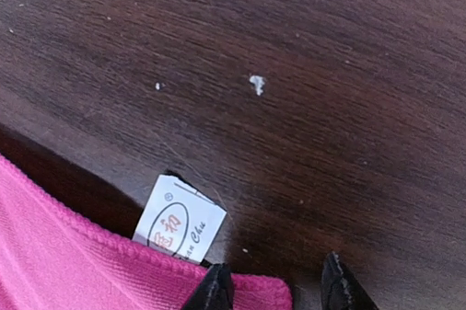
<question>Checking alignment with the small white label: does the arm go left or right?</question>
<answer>left</answer>
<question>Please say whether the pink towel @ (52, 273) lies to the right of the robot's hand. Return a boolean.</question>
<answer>false</answer>
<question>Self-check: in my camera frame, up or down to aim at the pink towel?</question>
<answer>down</answer>
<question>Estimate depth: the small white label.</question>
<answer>about 4 in</answer>
